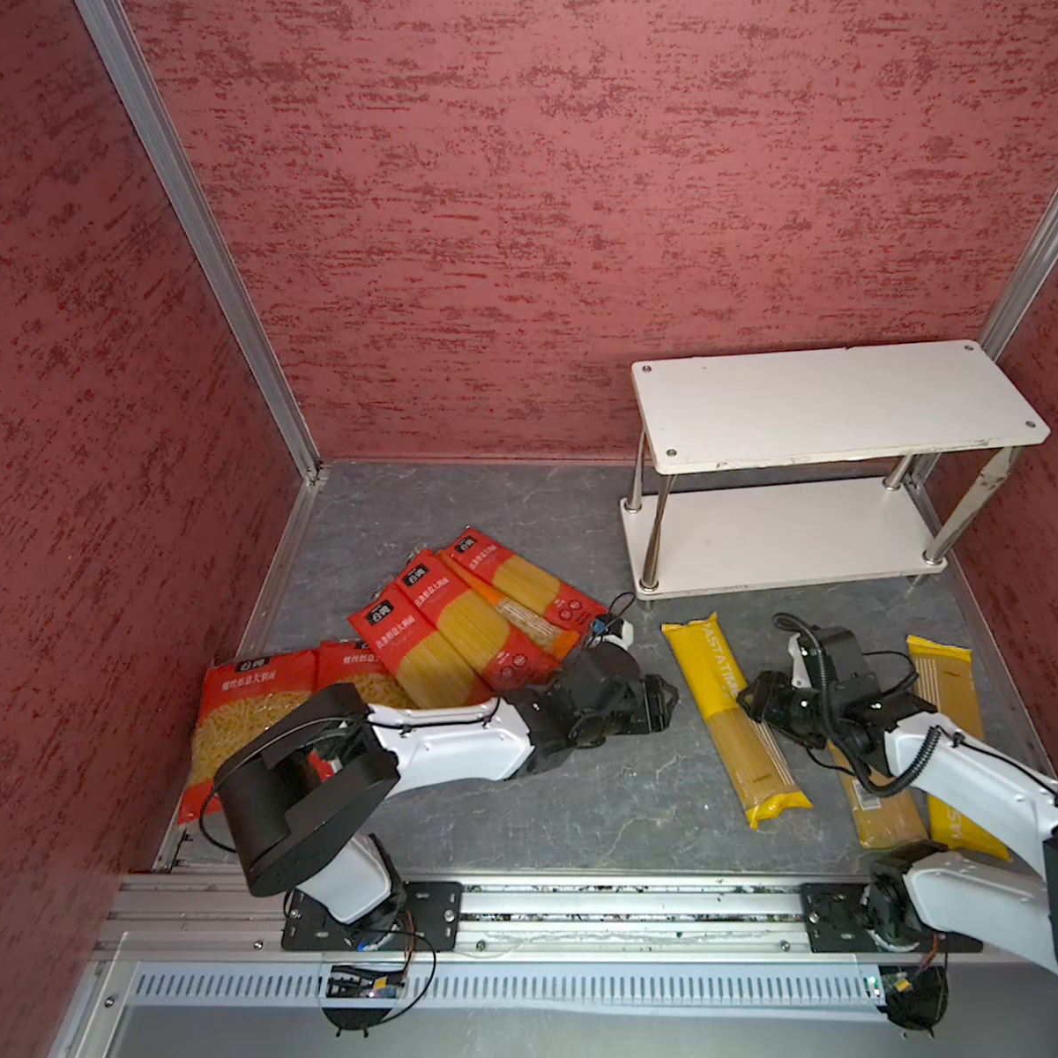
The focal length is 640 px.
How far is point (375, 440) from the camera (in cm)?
122.7
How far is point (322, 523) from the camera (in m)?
1.151
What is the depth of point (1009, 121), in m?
0.811
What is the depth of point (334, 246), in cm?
93.1
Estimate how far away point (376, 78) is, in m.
0.766
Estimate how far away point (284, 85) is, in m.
0.775
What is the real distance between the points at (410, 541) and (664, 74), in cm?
78.5
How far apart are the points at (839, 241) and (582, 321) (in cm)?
39.3
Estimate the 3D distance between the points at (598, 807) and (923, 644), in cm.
55.3
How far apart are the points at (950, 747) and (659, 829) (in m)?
0.397
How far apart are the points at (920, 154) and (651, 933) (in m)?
1.030
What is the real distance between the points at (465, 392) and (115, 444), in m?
0.528
